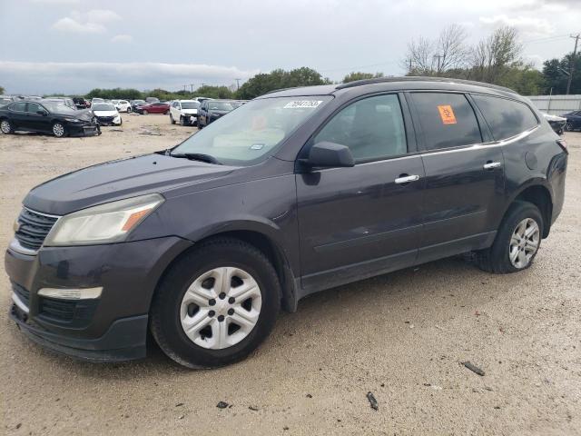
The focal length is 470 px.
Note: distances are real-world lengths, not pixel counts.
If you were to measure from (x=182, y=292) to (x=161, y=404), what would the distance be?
0.60 meters

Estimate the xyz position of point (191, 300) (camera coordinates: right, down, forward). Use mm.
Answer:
(-571, 472, 2699)

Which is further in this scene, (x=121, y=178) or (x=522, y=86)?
(x=522, y=86)

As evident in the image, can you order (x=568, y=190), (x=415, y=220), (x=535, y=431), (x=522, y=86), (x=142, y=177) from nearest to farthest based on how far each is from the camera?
(x=535, y=431)
(x=142, y=177)
(x=415, y=220)
(x=568, y=190)
(x=522, y=86)

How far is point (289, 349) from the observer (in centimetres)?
315

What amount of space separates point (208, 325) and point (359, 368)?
97 centimetres

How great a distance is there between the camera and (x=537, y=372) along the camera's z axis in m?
2.88

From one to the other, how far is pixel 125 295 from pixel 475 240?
297cm

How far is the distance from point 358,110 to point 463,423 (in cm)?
215

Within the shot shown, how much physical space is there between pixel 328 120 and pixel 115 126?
1011 inches

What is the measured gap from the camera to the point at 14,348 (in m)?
3.06

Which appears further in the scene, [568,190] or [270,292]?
[568,190]

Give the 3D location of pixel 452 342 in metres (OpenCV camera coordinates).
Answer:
(1.11, 0.86, 3.23)

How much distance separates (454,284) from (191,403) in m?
2.69

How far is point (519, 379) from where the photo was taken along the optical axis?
9.23 ft

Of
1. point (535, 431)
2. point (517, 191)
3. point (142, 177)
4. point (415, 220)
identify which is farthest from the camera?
point (517, 191)

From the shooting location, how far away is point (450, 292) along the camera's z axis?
4109 mm

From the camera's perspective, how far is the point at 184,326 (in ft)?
8.86

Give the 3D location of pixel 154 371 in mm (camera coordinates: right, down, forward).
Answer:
(-825, 930, 2859)

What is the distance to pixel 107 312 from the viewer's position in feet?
8.26

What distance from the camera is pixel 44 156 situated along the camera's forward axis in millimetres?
13344

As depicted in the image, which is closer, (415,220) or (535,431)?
(535,431)

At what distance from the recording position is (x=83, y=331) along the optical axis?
253 cm
